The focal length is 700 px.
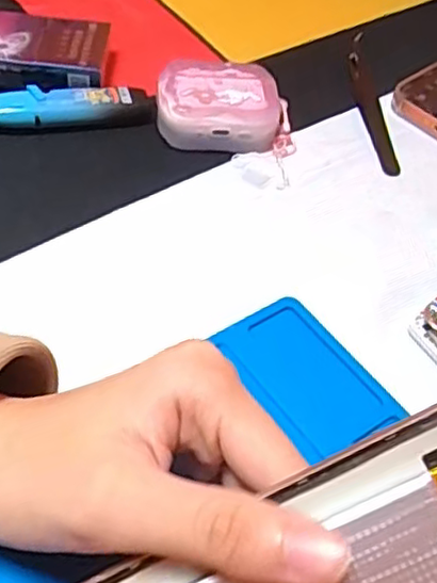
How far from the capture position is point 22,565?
0.742 feet

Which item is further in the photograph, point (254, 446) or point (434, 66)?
point (434, 66)

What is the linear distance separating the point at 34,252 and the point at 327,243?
0.14 meters

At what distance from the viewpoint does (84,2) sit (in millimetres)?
472

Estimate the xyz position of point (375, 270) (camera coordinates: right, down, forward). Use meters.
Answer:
(0.076, -0.011, 0.342)

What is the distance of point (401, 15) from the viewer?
1.650 ft

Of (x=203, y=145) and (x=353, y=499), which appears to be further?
(x=203, y=145)

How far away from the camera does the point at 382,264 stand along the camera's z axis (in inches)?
13.56

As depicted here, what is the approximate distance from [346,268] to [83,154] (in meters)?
0.15

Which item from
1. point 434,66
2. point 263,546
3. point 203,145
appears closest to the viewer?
point 263,546

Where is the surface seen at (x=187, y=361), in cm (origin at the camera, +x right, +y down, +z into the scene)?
(-0.8, 1.9, 18.6)

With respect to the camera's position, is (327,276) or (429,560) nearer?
(429,560)

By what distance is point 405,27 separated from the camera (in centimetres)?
50.1

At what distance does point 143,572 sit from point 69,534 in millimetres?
23

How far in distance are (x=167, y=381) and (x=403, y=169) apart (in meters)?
0.24

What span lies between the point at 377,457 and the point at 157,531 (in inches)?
2.19

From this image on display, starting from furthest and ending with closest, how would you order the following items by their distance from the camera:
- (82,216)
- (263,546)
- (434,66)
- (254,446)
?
(434,66)
(82,216)
(254,446)
(263,546)

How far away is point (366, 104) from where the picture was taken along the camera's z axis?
0.42m

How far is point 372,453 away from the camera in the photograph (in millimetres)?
172

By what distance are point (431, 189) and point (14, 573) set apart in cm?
27.5

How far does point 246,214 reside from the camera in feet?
1.14

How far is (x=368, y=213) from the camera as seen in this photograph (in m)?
0.36

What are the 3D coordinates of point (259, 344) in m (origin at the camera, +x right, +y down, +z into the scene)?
(0.018, 0.023, 0.303)
